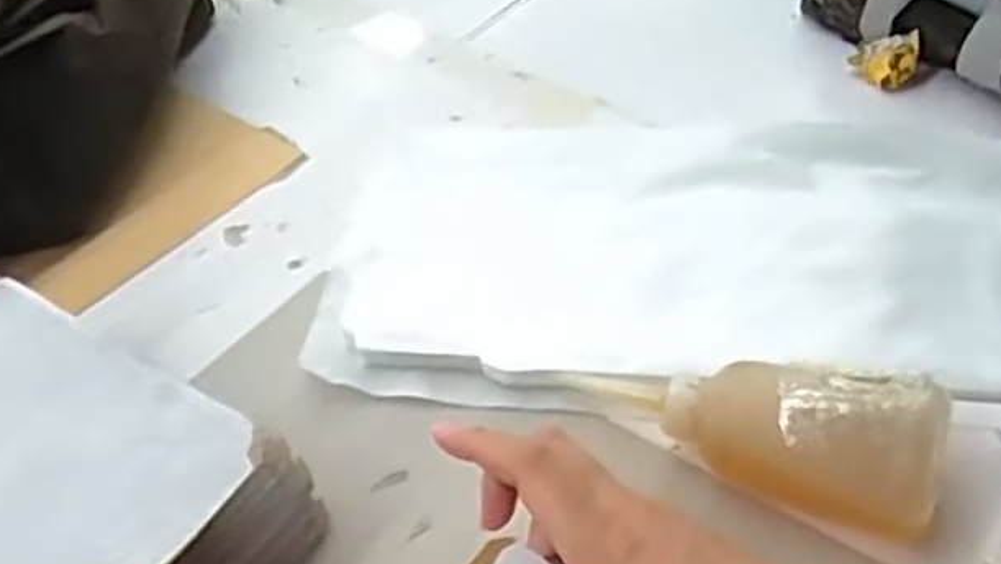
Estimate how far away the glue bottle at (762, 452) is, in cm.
44.4
